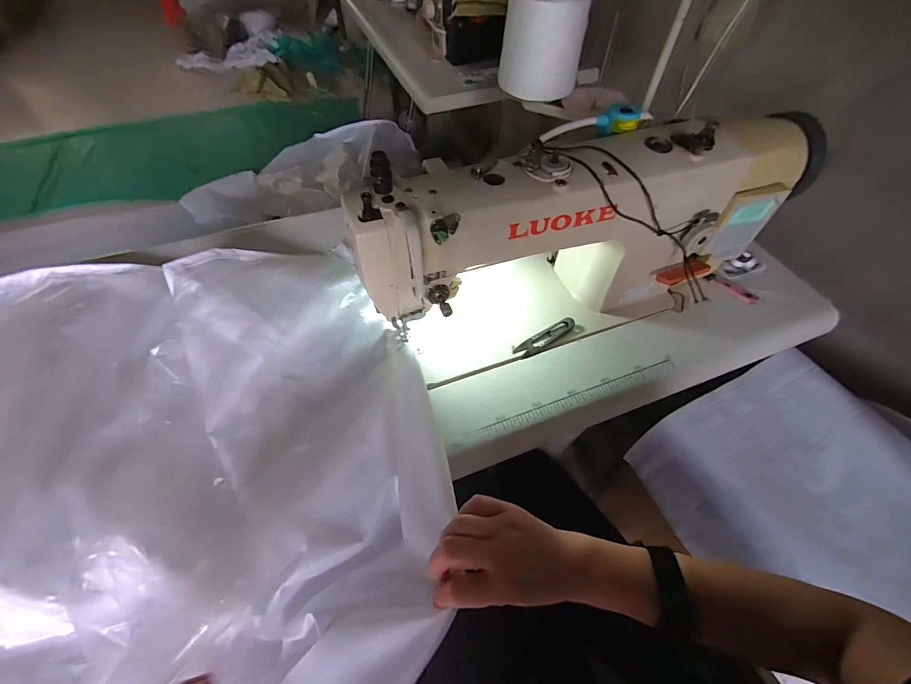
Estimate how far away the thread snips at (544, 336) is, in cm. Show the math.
Opposite edges: (514, 354), (574, 320)
Physical span ~ 9.6 cm
Span in pixels = sqrt((574 - 514)**2 + (354 - 320)**2) = 69 px
Focal length ~ 390 px
Distance = focal length * physical span / span in pixels = 390 * 9.6 / 69 = 54.3 cm
